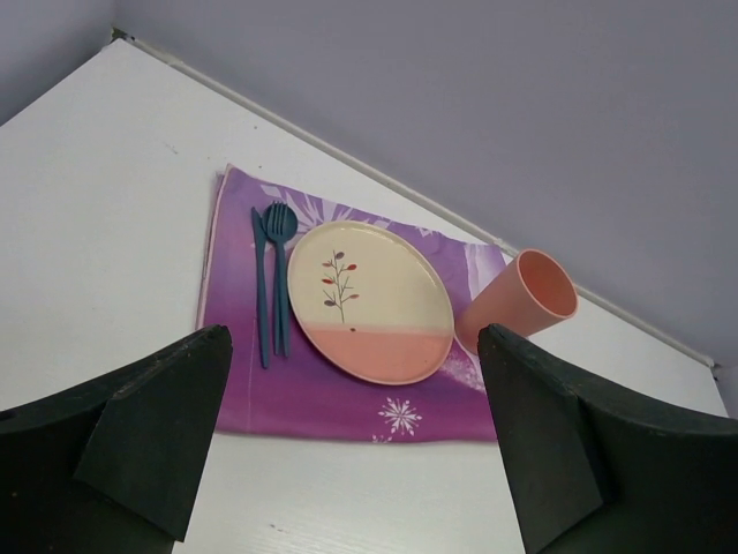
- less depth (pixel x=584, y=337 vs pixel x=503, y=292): pixel x=503, y=292
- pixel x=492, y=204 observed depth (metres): 0.686
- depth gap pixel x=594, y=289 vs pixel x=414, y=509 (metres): 0.373
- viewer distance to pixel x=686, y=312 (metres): 0.790
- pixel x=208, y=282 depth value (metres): 0.424
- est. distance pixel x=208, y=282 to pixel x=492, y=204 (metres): 0.444
